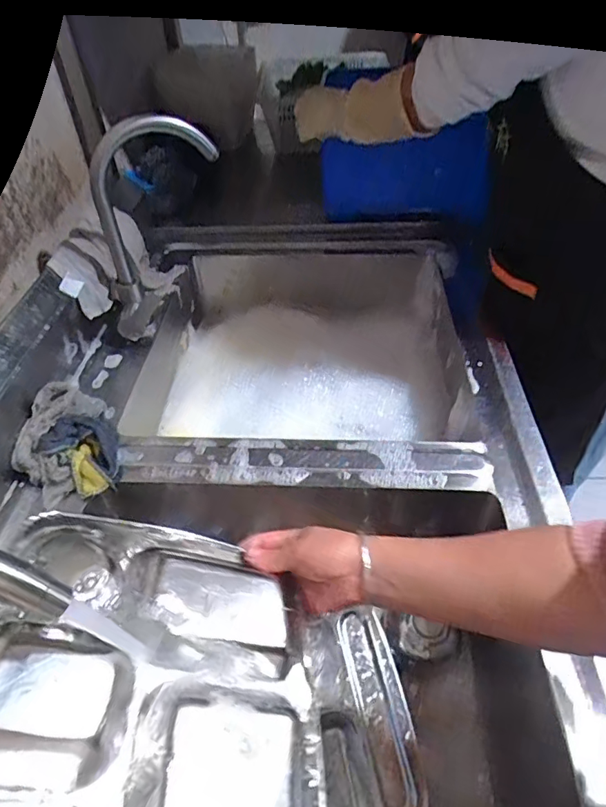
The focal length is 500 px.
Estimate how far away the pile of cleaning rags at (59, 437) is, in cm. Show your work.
Opposite edges: (51, 382), (51, 509)
Actual span: about 16.1 cm
Span in pixels = 509 - 382 = 127 px
Depth = focal length * actual span / span in pixels = 500 * 16.1 / 127 = 63.4 cm
